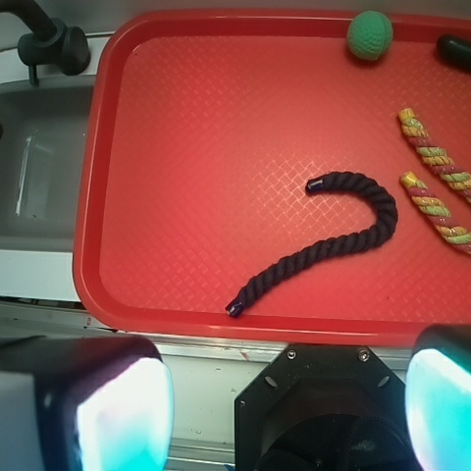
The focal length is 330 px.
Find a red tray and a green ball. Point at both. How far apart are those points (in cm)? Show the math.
Red tray: pixel (178, 148), depth: about 29.7 cm
Green ball: pixel (370, 35), depth: about 27.8 cm
Offset in the image plane: about 20.0 cm
Depth offset = 29.7 - 27.8 = 1.9 cm
Total distance = sqrt(offset in the image plane^2 + depth offset^2) = sqrt(20.0^2 + 1.9^2) = 20.1 cm
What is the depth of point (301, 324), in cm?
27.4
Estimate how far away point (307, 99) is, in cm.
29.9
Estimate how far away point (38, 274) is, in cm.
29.7
